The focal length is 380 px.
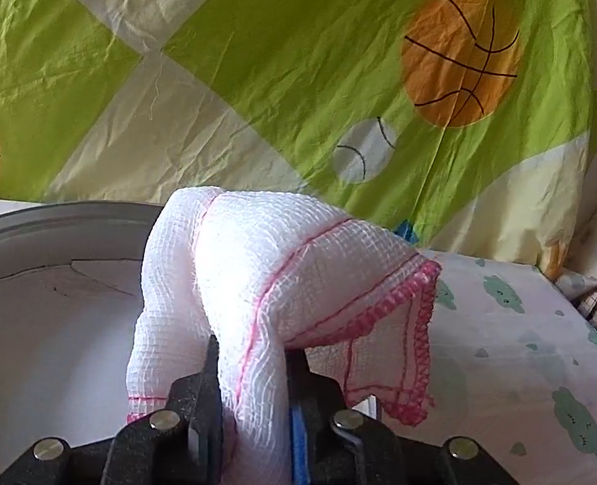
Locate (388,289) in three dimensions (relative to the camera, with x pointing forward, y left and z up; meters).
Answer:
(0.112, -0.027, -0.014)

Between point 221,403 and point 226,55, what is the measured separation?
30.4cm

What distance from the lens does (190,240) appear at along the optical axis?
13.3 centimetres

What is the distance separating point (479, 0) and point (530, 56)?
80 millimetres

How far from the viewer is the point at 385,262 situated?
0.372 feet

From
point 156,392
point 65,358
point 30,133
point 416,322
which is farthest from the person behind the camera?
point 30,133

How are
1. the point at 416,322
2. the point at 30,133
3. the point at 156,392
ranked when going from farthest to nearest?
the point at 30,133, the point at 416,322, the point at 156,392

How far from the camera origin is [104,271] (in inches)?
10.08

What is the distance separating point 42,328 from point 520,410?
12.80 inches

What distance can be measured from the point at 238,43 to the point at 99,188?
208 millimetres

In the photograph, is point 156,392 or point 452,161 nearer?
point 156,392

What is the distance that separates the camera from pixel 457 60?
317mm

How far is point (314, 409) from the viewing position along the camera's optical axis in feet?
0.280

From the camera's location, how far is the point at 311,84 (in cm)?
33.3

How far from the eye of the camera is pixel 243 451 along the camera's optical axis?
83 mm

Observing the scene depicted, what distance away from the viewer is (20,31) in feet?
0.792

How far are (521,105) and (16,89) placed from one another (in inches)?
20.29

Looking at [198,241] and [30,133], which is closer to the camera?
[198,241]

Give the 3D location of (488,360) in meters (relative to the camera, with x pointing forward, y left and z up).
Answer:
(0.258, -0.150, -0.089)

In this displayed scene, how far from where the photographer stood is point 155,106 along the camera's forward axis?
0.322m

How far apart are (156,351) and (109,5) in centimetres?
30.3

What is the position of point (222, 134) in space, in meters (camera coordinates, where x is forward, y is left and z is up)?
(0.351, 0.072, 0.105)

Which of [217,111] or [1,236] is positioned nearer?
[1,236]
